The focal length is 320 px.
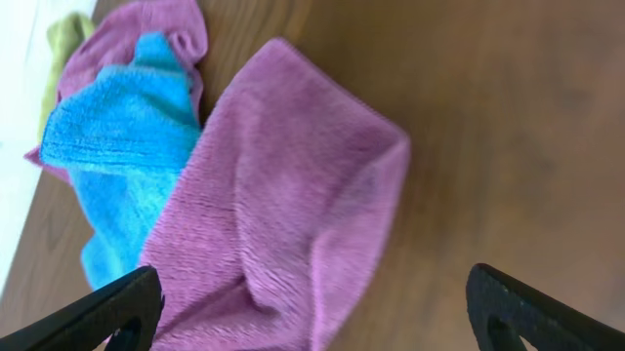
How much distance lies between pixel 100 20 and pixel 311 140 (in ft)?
1.18

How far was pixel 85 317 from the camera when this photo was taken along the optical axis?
65mm

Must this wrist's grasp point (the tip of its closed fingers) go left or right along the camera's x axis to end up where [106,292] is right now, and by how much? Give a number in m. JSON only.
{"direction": "left", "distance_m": 0.048}

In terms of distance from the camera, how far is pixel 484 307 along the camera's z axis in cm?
8.7

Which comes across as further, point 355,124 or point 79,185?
point 79,185

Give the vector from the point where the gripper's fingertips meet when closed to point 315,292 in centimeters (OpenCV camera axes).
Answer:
(0.4, 3.0, 7.6)

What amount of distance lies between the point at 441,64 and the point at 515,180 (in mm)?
76

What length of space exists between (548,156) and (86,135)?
26.6cm

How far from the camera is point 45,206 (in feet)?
1.37

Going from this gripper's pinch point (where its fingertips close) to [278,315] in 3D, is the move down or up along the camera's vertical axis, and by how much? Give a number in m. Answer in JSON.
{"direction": "down", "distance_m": 0.045}

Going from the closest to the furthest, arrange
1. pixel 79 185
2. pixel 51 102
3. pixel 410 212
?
pixel 410 212, pixel 79 185, pixel 51 102

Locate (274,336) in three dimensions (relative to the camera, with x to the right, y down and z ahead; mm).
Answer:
(-20, 93, 181)

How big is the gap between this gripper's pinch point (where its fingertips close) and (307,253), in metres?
0.09

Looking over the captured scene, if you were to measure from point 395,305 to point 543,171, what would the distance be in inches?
4.08

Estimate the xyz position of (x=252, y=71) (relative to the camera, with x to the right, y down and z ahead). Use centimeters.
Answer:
(-4.0, -7.1, 21.9)

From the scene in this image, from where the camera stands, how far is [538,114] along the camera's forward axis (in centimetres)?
15.6

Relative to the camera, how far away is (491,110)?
16.6 centimetres

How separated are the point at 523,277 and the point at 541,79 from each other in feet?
0.32

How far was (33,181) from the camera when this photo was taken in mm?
445

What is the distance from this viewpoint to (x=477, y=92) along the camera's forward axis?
17.1cm

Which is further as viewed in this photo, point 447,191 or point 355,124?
point 355,124

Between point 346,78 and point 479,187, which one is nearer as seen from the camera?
point 479,187

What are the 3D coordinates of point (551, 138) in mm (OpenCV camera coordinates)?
(117, -17, 152)

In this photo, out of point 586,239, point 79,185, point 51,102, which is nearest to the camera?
point 586,239

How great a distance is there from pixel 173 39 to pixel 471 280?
11.65 inches

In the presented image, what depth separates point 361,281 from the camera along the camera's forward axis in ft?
0.59

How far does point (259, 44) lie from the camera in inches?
10.04
